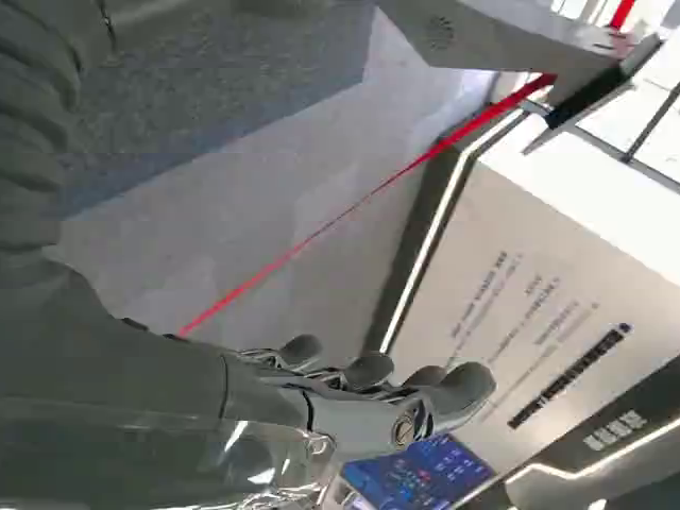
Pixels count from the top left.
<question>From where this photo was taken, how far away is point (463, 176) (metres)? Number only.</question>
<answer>3.37</answer>
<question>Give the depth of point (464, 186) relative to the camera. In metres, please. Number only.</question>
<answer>3.39</answer>
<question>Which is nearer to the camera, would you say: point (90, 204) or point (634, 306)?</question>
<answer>point (90, 204)</answer>
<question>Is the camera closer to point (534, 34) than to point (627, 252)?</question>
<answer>yes</answer>
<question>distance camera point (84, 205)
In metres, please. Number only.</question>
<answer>1.40</answer>
